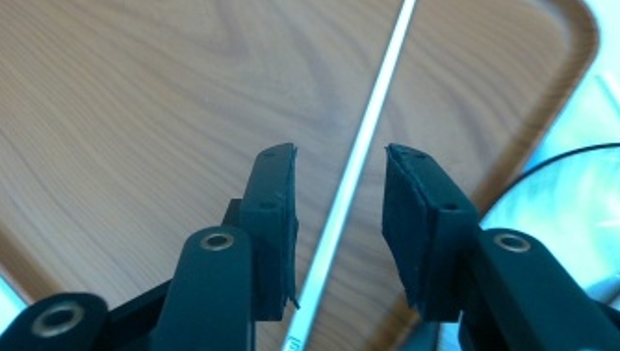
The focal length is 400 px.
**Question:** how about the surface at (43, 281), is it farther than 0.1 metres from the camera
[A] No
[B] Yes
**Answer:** B

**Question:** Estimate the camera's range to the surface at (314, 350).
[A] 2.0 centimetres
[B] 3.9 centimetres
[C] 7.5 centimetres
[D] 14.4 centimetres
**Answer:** D

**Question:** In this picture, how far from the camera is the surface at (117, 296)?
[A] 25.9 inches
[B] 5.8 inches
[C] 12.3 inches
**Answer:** B

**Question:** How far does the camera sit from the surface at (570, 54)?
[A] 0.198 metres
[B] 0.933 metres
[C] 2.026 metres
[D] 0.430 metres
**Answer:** A

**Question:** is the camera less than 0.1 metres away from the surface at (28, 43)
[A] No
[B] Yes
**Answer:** A

